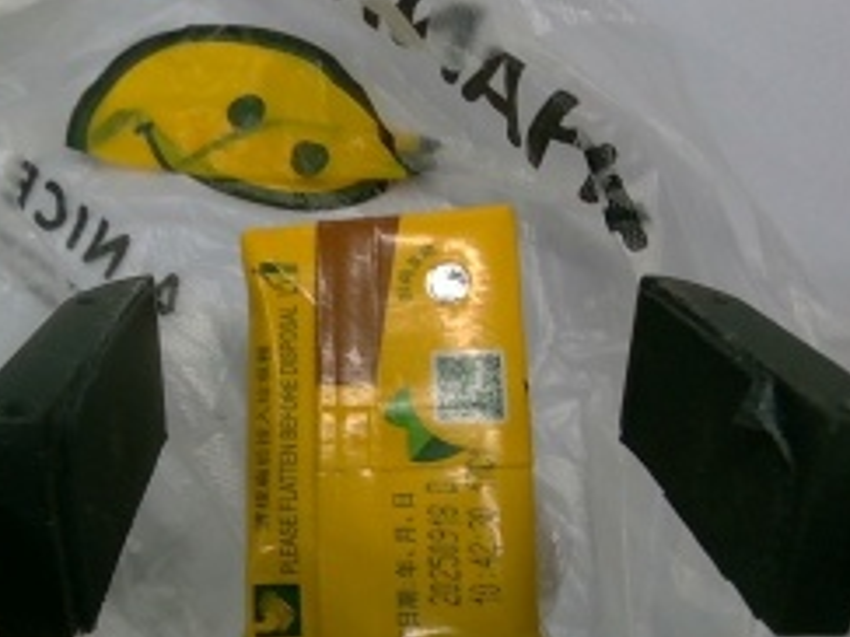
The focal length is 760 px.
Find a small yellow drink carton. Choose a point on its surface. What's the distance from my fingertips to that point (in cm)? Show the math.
Where the fingertips would meet: pixel (411, 348), depth: about 11.2 cm
Small yellow drink carton: pixel (393, 477), depth: about 10.3 cm
Ahead = object depth - fingertip depth = 10.3 - 11.2 = -0.9 cm
Right of the fingertips: about -0.3 cm
Down from the fingertips: about 1.7 cm
Total distance = sqrt(ahead^2 + right^2 + down^2) = sqrt((-0.9)^2 + (-0.3)^2 + 1.7^2) = 1.9 cm
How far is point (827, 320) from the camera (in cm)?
19.9
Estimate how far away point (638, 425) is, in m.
0.103
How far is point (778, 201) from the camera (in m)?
0.213
